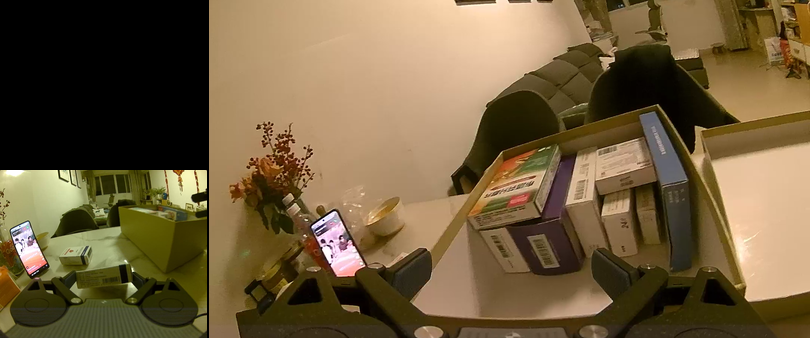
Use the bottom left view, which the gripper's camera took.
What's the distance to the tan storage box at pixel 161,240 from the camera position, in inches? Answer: About 6.4in.
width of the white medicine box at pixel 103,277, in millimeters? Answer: About 26mm across.
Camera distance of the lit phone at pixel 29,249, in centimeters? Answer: About 21.2cm.
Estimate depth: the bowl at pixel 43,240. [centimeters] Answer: The depth is 36.1cm.
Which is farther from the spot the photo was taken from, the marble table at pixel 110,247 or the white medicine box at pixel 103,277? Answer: The marble table is further away.
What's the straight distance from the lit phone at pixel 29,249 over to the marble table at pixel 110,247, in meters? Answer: roughly 0.253m
